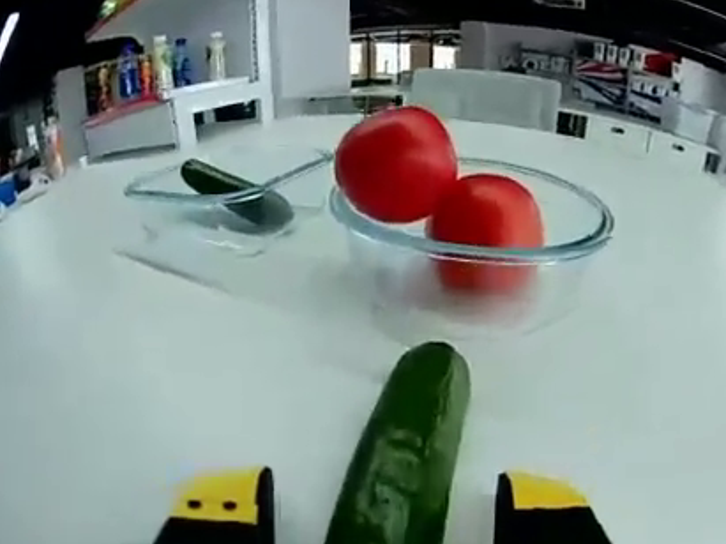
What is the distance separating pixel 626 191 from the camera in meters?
0.418

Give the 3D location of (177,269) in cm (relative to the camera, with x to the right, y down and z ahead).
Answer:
(-15.1, -0.4, 27.7)

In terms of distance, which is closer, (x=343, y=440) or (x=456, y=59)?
(x=343, y=440)

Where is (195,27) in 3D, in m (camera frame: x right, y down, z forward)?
(-0.599, -0.862, 1.002)

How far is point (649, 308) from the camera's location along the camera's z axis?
195 mm

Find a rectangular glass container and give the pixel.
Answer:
[161,202]

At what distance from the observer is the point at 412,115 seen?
0.180 m

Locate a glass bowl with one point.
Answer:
[576, 234]

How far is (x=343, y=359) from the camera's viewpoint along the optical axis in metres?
0.180

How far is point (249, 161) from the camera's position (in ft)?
1.257

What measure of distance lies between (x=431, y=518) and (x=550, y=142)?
822mm

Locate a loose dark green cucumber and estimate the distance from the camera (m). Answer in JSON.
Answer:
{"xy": [391, 490], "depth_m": 0.090}

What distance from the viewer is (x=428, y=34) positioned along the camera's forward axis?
566.6 cm

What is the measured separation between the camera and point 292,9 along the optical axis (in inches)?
91.88

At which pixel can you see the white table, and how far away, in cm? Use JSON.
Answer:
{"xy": [82, 382], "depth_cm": 16.7}

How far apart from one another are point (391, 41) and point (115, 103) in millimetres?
6130

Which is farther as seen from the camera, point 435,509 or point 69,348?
point 69,348

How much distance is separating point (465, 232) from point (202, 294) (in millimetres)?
177

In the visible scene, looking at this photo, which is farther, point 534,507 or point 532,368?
point 532,368

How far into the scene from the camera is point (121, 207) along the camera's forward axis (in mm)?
466

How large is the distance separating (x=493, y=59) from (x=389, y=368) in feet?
24.425
